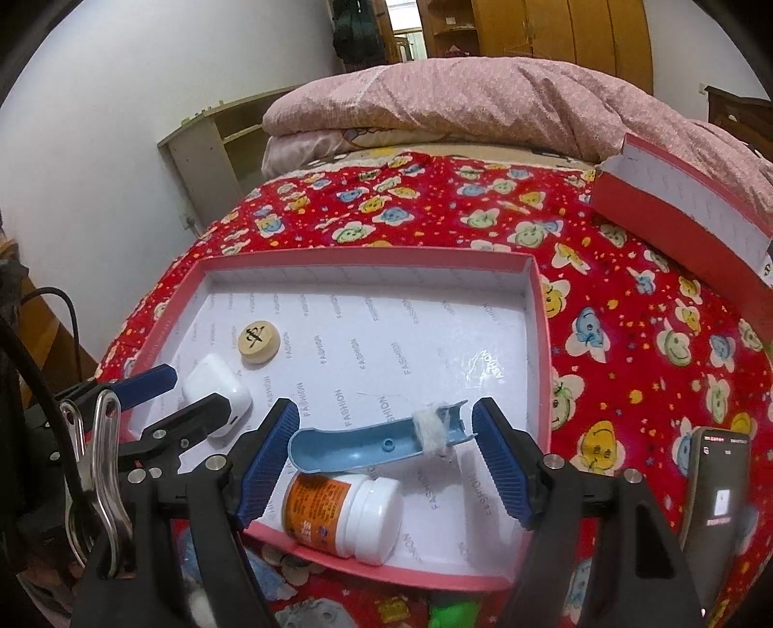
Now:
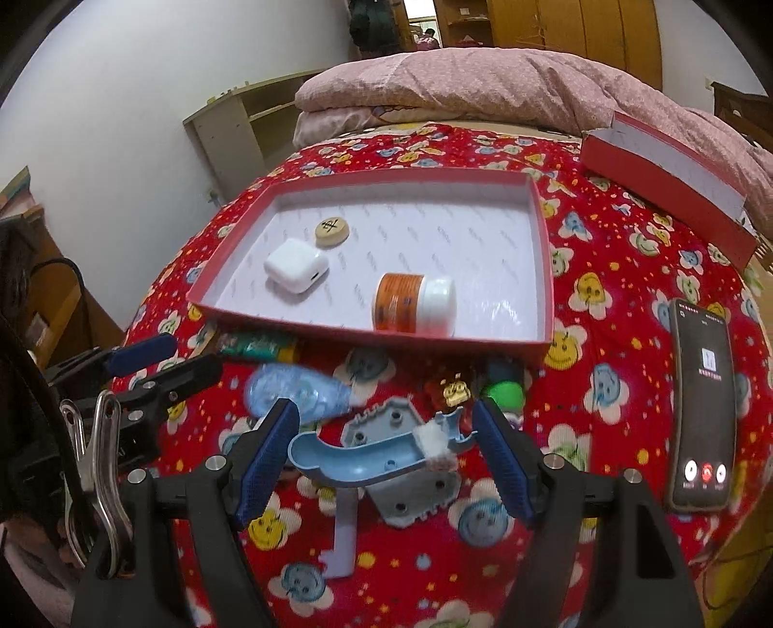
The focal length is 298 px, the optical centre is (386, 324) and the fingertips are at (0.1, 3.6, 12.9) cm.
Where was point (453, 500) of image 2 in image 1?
out of view
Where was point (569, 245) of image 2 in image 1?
[579, 369]
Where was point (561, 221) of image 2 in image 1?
[571, 324]
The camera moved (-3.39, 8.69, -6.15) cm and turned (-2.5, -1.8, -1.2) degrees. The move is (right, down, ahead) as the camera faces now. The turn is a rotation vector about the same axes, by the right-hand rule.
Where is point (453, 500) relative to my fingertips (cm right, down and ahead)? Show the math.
Same point in image 1: out of view, so can't triangulate
Depth by eye ≈ 13.2 cm
Right of the camera ≈ 3.5 cm
Down from the camera ≈ 9.1 cm
From the fingertips = (right, down, depth) - fingertips = (3.5, 9.1, 13.2) - (0.1, 3.6, 12.9) = (3.4, 5.5, 0.3) cm
Between the fingers? no
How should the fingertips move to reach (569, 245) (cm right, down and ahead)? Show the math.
Same point in image 1: (579, 369)
Lens distortion: too large to triangulate
Depth by eye ≈ 20.5 cm
Right of the camera ≈ 15.0 cm
Down from the camera ≈ -6.5 cm
From the fingertips = (right, down, depth) - fingertips = (15.0, -6.5, 20.5) - (0.1, 3.6, 12.9) = (14.9, -10.1, 7.6) cm
Between the fingers? no
